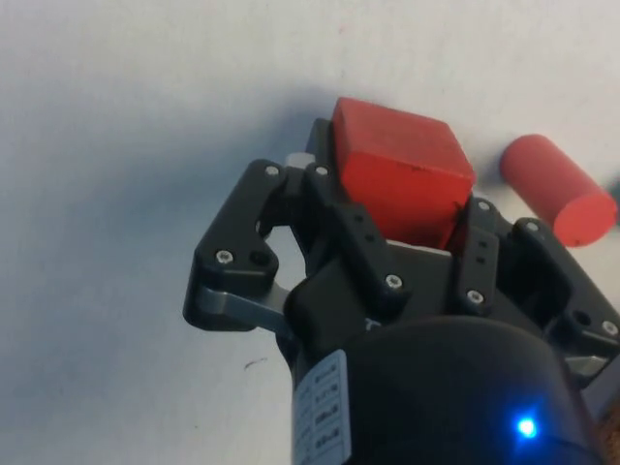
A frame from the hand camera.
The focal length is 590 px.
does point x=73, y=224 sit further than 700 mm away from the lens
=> no
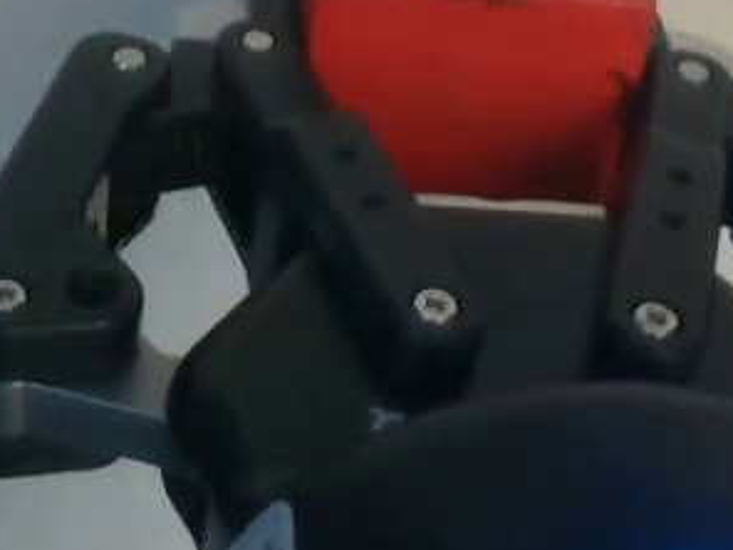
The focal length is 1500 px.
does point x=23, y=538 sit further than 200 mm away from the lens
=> yes
